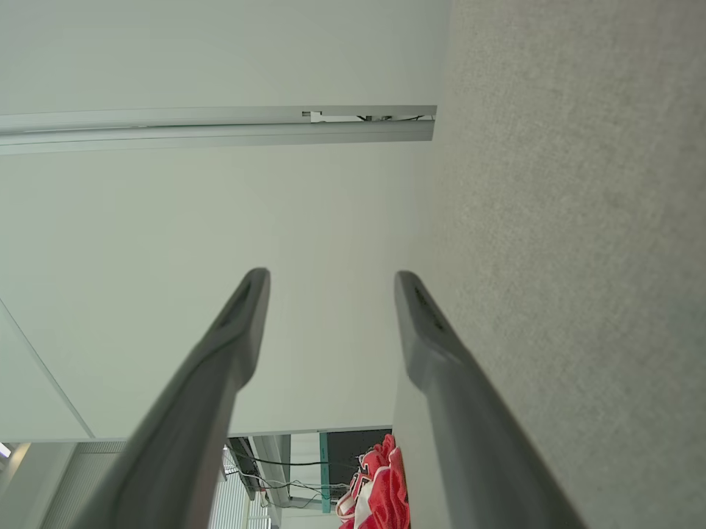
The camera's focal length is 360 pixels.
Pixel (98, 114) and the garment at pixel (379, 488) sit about 77 cm from each other.
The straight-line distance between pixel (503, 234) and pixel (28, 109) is 79 cm.
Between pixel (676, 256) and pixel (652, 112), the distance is 5 cm.
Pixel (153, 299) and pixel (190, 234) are 21 cm apart.
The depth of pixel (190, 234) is 74 cm.
